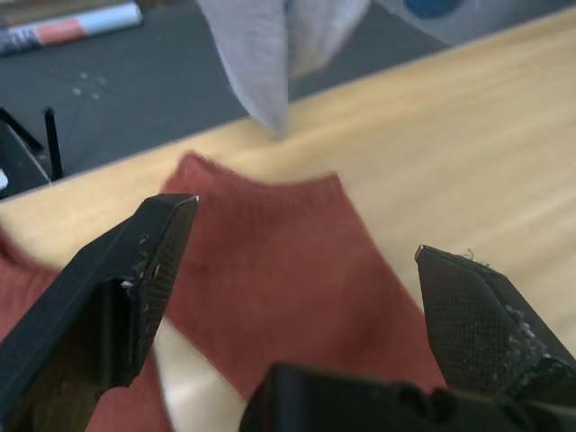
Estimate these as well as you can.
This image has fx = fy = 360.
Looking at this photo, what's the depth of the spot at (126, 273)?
62 mm
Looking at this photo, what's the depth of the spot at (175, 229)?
80 mm
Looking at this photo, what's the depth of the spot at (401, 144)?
196 mm
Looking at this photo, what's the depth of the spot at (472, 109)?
209 mm
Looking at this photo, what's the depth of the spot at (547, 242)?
174 mm
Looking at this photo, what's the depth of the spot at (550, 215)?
179 mm
